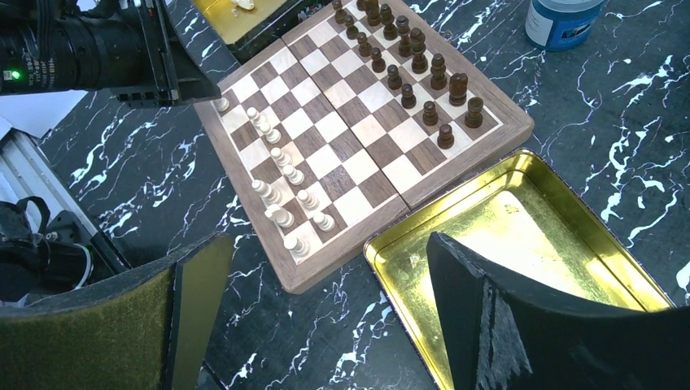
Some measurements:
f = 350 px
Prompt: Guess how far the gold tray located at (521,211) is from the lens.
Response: 12.8 inches.

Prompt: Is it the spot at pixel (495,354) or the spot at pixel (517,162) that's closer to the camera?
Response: The spot at pixel (495,354).

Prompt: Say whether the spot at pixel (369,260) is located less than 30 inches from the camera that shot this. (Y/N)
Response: Y.

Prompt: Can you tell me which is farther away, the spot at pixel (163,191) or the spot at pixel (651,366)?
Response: The spot at pixel (163,191).

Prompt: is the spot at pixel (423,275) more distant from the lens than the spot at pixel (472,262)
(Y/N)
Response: Y.

